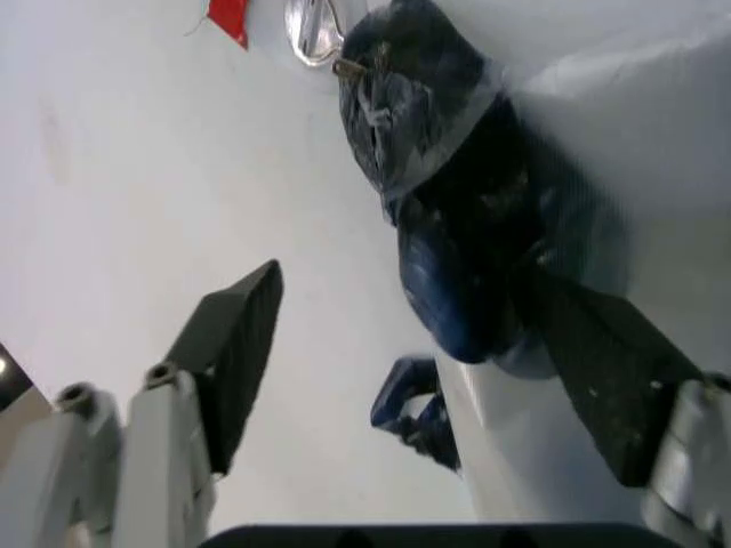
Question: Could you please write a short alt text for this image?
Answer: A two-fingered gripper reaches around a dark, shiny plastic-like bundle on a white surface.

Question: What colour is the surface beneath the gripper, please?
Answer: White or off-white

Question: How far into the scene is the surface at (592, 322), counting from the camera? Reply in plain English.
Answer: The distance between the camera and the surface at (592, 322) comes out to 9.3 centimeters.

Question: Calculate the distance from the point at (458, 262) to the surface at (581, 41). Reply in plain English.
Answer: Taking depth into account, the point at (458, 262) and the surface at (581, 41) are 5.6 centimeters apart.

Question: Is the point at (458, 262) less than 5 centimeters away from where the picture was taken? (yes/no)
Answer: no

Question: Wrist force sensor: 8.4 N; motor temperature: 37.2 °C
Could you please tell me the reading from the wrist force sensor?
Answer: 8.4 N

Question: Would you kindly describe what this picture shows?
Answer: Two dark gripper fingers are open over a pale surface, with a crumpled, dark blue-black bundle near the right finger, a smaller dark piece below it, and a bit of red and a shiny metallic item at the top.

